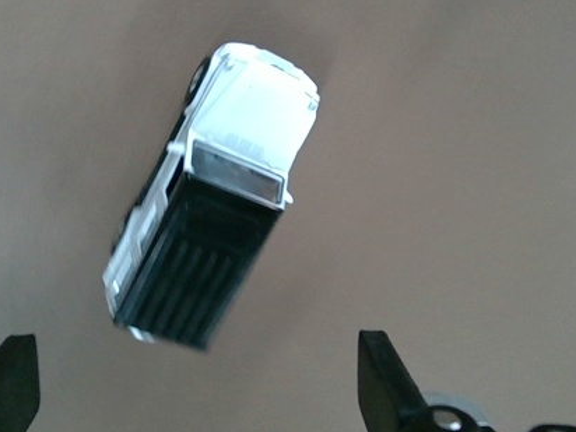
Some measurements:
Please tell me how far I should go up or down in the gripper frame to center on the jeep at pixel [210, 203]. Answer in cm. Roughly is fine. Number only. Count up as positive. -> 3
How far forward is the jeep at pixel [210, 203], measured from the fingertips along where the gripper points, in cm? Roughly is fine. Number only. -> 5
